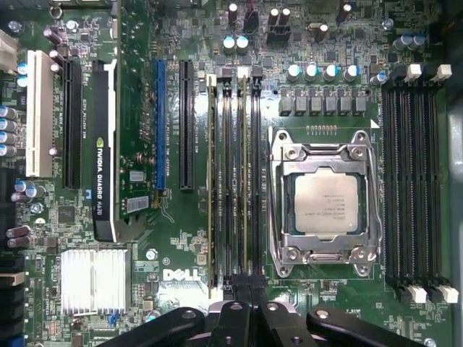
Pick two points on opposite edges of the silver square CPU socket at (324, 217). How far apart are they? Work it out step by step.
Physical size ≈ 8.3 cm
Endpoints: (324, 143), (325, 263)
Size in pixels = √((325 - 324)² + (263 - 143)²) = 120 px
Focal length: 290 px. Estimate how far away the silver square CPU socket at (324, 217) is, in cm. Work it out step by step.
Depth = focal length × physical size / size in pixels = 290 × 8.3 / 120 = 20.1 cm
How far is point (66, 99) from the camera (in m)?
0.198
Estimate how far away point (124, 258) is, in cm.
19.5
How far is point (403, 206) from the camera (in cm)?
19.8
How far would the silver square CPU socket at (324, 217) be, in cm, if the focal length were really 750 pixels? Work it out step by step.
Depth = focal length × physical size / size in pixels = 750 × 8.3 / 120 = 51.9 cm
